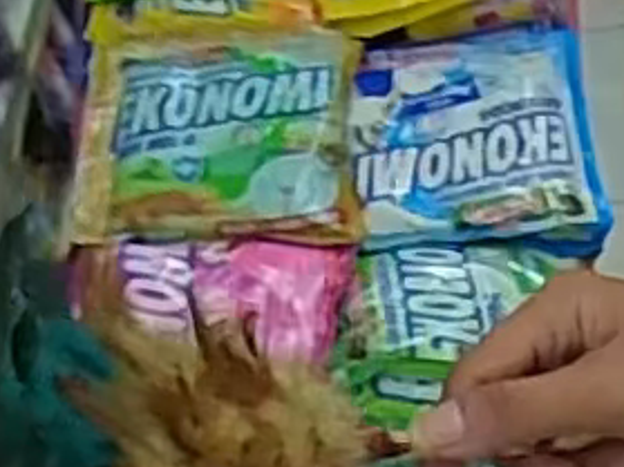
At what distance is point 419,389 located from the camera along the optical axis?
0.723m

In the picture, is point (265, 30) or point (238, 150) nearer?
point (238, 150)

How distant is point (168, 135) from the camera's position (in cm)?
84.2

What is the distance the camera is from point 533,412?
399 millimetres

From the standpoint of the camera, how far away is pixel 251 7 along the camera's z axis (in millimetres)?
941

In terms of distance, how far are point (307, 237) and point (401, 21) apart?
0.690 feet

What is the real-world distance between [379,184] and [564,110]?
133 millimetres

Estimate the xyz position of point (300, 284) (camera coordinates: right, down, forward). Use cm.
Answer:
(-0.6, 3.0, 76.4)

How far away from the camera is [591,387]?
0.396m

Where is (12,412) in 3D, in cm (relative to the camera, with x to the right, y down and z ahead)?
(-7.3, 4.4, 33.3)

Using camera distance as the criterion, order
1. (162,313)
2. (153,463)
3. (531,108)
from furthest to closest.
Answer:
1. (531,108)
2. (162,313)
3. (153,463)

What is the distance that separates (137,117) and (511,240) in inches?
10.05

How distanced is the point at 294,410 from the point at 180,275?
0.408 meters

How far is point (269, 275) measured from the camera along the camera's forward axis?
2.538 feet

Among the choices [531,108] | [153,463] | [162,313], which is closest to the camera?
[153,463]

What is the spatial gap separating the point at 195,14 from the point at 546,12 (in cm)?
25.3

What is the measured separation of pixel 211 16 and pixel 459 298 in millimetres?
313

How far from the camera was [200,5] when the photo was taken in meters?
0.950

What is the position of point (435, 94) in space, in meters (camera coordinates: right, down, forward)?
(0.084, -0.095, 0.884)

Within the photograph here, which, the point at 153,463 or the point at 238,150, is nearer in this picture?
the point at 153,463

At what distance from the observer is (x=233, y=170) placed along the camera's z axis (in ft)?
2.693

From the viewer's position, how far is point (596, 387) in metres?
0.396
